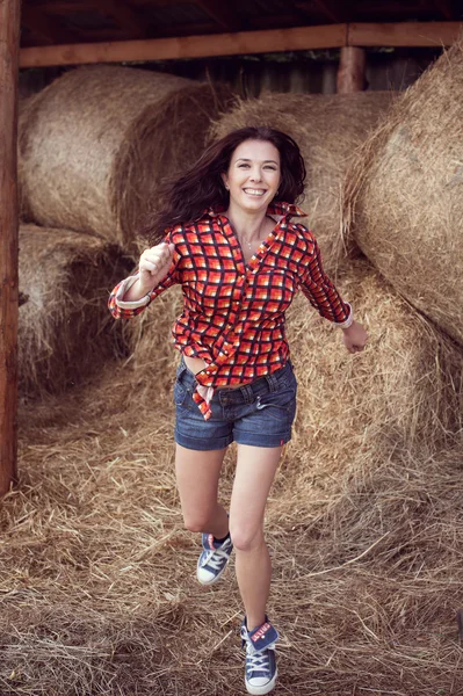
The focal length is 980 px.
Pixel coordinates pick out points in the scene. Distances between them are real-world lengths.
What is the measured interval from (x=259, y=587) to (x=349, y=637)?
64 cm

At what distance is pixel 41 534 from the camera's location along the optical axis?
432 centimetres

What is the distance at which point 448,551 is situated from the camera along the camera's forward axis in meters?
4.05

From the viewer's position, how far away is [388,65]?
6.75 metres

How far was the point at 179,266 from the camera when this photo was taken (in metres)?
3.01

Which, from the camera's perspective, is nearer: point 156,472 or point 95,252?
point 156,472

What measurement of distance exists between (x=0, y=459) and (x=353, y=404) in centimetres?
172

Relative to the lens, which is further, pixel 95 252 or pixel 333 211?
pixel 95 252

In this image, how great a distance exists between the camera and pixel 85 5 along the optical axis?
7.19 metres

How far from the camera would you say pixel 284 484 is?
193 inches

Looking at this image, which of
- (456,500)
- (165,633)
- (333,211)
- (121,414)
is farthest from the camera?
(121,414)

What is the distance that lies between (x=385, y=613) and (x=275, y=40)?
418 cm

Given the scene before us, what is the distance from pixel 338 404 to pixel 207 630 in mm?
1671

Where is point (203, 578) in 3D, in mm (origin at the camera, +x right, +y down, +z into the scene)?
(-103, 852, 3633)

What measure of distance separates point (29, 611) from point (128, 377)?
292 centimetres

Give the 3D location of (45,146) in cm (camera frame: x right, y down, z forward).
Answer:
(-126, -137, 668)

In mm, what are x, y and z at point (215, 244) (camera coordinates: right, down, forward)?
(-50, -320, 3027)

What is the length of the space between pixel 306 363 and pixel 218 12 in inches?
111

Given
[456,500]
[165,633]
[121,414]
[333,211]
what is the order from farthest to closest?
[121,414] > [333,211] > [456,500] > [165,633]

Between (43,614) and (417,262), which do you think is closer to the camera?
(43,614)

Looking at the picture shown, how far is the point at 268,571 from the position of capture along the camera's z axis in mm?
3072

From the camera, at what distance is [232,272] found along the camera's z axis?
299cm

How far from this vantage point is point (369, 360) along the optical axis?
4852mm
